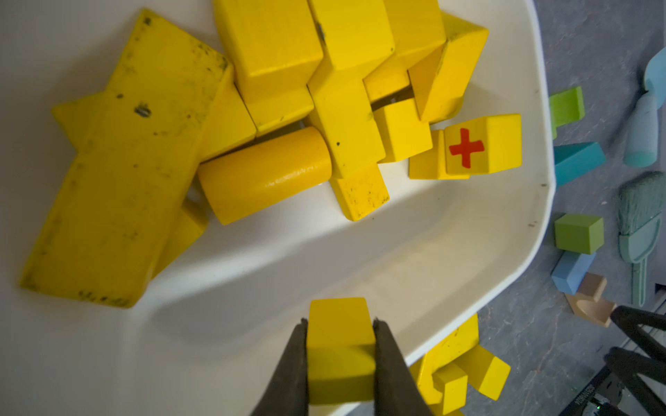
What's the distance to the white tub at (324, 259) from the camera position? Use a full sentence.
The distance from the camera to the white tub at (324, 259) is 15.7 centimetres.
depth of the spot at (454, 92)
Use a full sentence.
Seen from the camera, the spot at (454, 92) lies at a depth of 13.4 centimetres.
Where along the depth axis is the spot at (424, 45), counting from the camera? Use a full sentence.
The camera depth at the spot at (424, 45) is 10.5 centimetres.
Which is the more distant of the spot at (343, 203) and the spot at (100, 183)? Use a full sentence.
Measured from the camera, the farther of the spot at (343, 203) and the spot at (100, 183) is the spot at (343, 203).
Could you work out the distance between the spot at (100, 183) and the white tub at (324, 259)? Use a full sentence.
The distance separating the spot at (100, 183) and the white tub at (324, 259) is roughly 11.4 centimetres.
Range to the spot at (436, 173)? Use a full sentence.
The distance from the camera to the spot at (436, 173) is 15.3 centimetres.
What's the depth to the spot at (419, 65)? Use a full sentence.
The camera's distance to the spot at (419, 65) comes out to 12.7 centimetres.
